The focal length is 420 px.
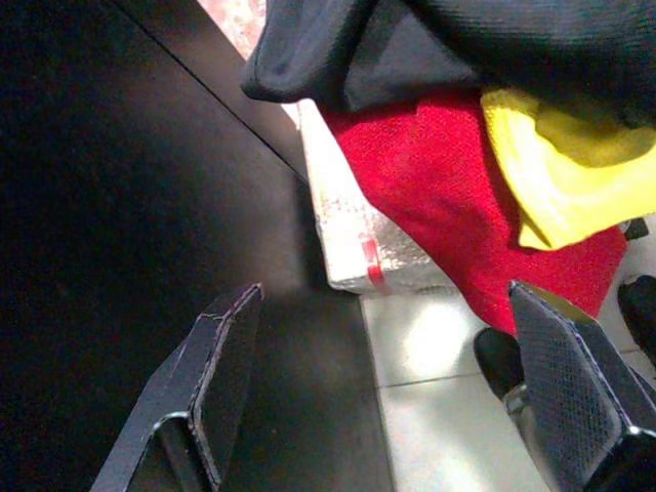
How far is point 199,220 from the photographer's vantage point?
27.8cm

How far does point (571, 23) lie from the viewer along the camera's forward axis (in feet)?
0.297

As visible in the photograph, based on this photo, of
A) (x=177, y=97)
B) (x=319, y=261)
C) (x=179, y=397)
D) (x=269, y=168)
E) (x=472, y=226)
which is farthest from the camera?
(x=319, y=261)

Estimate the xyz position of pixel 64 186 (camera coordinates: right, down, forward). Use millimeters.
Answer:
(-116, -27, 180)

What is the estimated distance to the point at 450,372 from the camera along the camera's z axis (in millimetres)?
639

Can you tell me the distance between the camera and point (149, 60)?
26.6 cm

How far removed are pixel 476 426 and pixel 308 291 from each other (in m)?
0.361

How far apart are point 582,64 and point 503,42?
19mm

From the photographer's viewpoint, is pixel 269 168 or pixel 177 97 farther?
pixel 269 168

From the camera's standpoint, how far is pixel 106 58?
22.6 cm

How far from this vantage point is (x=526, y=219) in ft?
0.473

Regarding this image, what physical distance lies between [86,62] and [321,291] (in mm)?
347

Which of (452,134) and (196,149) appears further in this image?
(196,149)

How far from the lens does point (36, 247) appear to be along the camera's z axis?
0.160m

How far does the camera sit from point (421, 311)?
2.175 ft

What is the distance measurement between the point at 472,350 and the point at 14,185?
0.611 metres

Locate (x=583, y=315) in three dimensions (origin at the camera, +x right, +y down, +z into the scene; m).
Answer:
(0.052, 0.014, 0.086)

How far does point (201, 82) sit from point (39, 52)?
15.3 cm

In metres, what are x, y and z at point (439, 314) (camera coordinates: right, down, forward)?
(0.168, 0.104, 0.656)

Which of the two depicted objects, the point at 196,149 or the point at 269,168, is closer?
the point at 196,149

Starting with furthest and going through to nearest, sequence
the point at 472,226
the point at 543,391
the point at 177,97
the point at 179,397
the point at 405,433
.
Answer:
the point at 405,433 → the point at 177,97 → the point at 472,226 → the point at 543,391 → the point at 179,397

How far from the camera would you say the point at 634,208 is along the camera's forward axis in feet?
0.435

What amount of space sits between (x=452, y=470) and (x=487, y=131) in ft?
2.025
